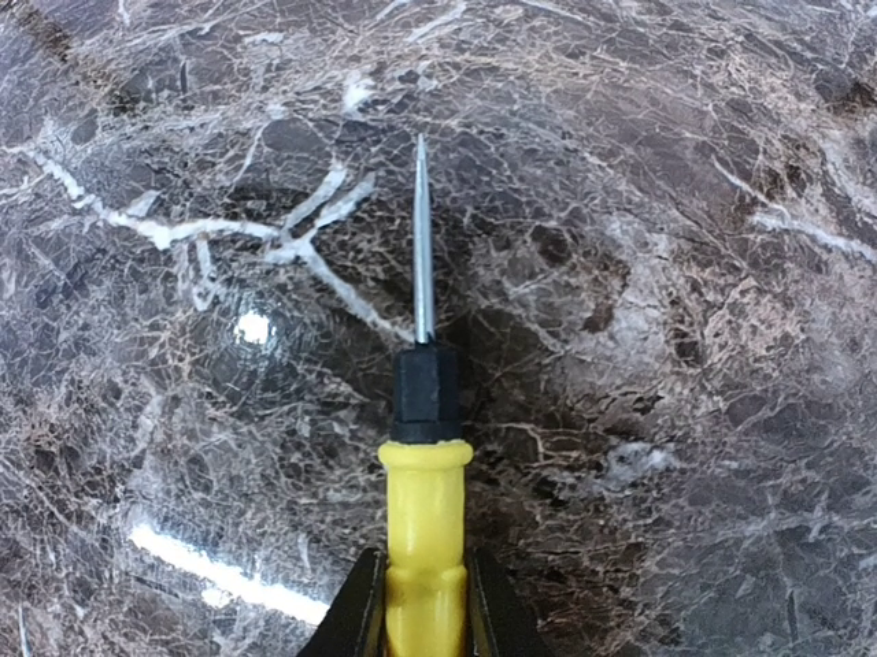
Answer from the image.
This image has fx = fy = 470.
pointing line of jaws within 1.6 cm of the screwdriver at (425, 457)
no
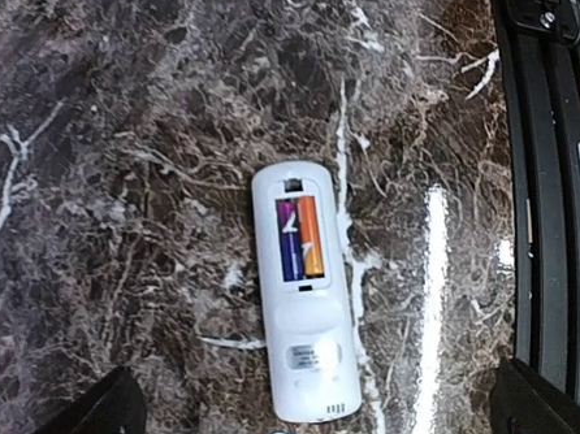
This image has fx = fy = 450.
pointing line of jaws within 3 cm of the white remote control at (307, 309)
no
